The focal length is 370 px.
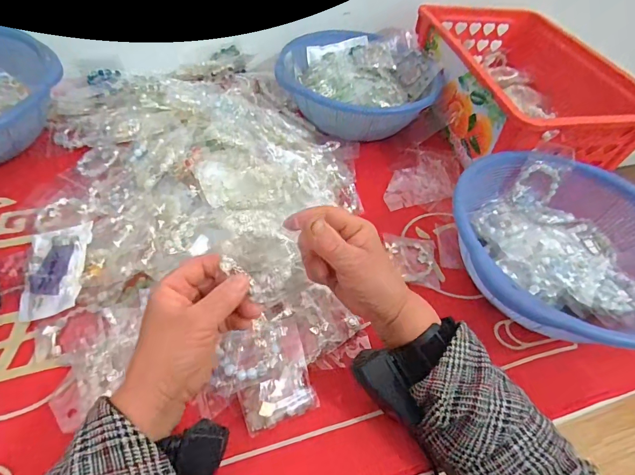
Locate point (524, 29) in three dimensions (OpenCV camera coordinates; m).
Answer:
(0.375, -0.377, 0.663)

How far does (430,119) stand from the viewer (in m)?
0.61

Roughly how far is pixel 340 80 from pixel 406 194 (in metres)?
0.21

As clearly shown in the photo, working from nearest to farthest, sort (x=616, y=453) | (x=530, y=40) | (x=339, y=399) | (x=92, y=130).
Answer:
(x=339, y=399) < (x=92, y=130) < (x=530, y=40) < (x=616, y=453)

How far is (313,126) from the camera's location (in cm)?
58.2

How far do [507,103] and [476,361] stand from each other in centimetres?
33.0

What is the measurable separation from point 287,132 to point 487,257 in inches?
12.22

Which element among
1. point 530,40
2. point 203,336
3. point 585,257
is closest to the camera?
point 203,336

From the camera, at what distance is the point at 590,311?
16.28 inches

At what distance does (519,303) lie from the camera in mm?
340

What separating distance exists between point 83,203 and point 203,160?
0.514 ft

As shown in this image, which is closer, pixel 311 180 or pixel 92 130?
pixel 311 180

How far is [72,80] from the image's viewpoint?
57.5 centimetres

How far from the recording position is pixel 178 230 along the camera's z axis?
1.353 feet

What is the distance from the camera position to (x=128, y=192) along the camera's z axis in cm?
45.5

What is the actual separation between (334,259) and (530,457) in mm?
213

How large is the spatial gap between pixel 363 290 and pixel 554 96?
1.953ft

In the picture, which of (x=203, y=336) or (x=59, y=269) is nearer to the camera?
(x=203, y=336)

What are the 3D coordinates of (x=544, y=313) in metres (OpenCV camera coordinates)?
(0.205, 0.069, 0.330)

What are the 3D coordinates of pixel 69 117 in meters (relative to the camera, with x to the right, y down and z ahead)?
(-0.381, -0.183, 0.561)

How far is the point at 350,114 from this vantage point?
1.801 ft

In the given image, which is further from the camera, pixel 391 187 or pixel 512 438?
pixel 391 187

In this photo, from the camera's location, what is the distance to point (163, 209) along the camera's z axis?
0.42 m
